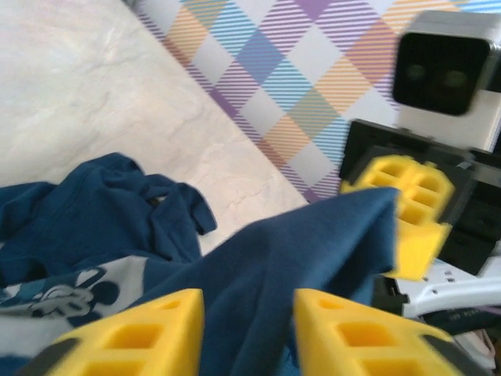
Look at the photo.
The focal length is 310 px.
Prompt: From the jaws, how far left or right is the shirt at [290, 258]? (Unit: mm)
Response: right: 14

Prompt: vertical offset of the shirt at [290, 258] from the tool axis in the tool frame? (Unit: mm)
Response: up: 6

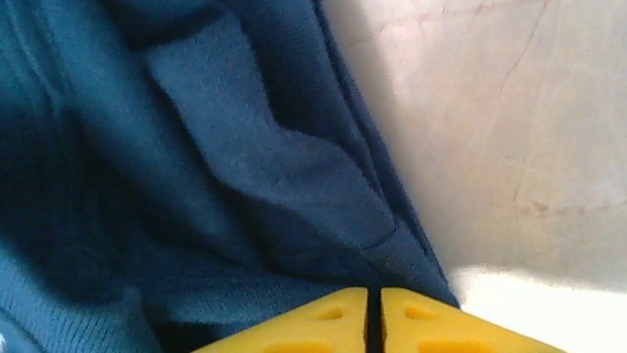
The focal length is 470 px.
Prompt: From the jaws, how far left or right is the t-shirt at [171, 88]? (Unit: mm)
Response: left: 39

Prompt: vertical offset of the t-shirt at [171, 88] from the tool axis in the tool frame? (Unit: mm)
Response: up: 42

